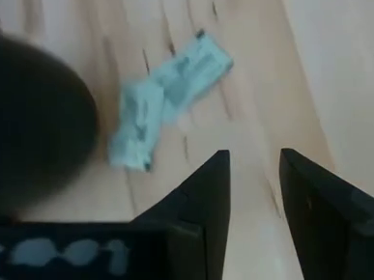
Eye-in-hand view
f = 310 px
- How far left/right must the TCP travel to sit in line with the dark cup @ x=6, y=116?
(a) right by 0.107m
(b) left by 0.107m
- b
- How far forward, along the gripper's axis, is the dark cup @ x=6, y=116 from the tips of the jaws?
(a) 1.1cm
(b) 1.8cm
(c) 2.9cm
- c
